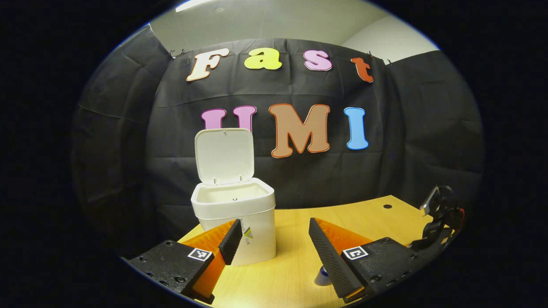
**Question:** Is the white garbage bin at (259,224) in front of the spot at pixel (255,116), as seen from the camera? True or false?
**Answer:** true

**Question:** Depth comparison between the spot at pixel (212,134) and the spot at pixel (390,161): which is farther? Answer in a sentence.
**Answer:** The spot at pixel (390,161) is further.

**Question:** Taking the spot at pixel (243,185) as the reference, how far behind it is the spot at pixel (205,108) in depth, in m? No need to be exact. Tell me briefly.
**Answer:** Around 0.23 m, I think.

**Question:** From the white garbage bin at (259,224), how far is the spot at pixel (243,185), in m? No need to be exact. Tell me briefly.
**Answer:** About 0.18 m.

